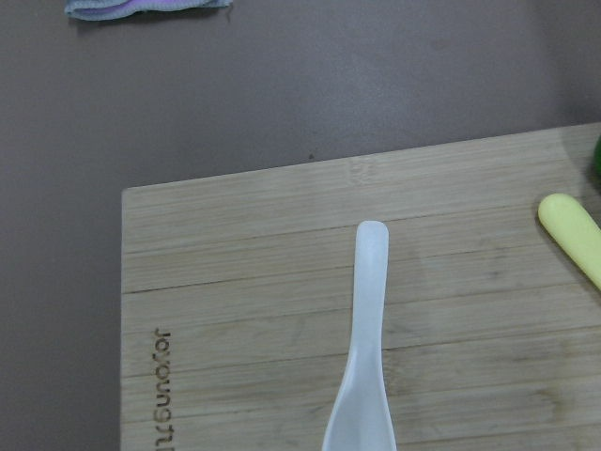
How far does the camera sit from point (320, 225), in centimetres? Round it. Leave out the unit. 25
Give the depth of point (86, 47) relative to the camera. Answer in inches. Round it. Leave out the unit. 12
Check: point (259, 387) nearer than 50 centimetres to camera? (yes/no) yes
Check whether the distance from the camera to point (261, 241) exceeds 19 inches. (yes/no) no
